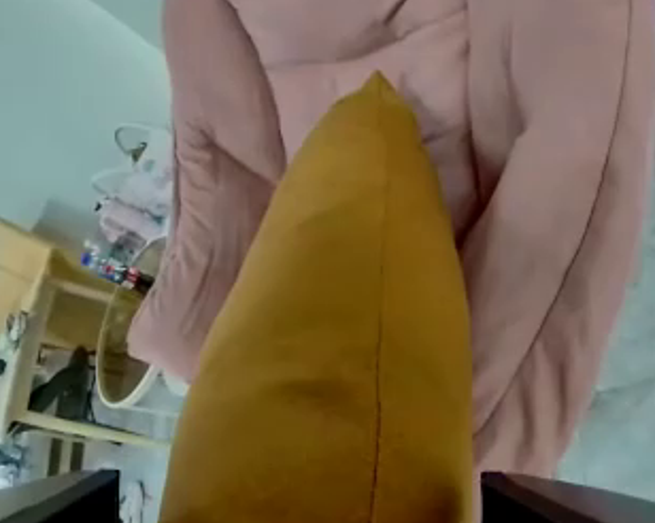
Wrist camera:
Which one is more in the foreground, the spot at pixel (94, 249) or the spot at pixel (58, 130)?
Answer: It looks like the spot at pixel (58, 130) is nearer.
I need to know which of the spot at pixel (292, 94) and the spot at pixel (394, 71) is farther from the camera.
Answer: It would be the spot at pixel (292, 94).
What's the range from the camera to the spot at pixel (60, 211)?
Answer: 118.1 centimeters.
